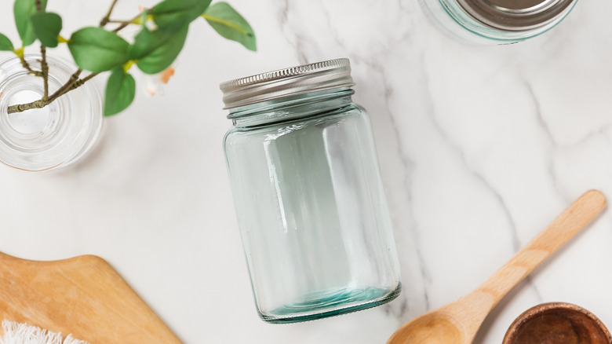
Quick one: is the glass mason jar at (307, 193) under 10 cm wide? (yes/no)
Yes.
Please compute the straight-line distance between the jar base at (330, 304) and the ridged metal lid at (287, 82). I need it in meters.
0.126 m.
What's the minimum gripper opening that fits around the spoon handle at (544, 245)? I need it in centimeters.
1.4 cm.
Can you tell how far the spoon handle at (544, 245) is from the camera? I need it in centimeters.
49.9 cm.
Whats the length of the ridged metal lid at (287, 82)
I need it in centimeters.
6.6 cm.
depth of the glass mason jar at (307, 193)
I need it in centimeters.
46.2 cm.
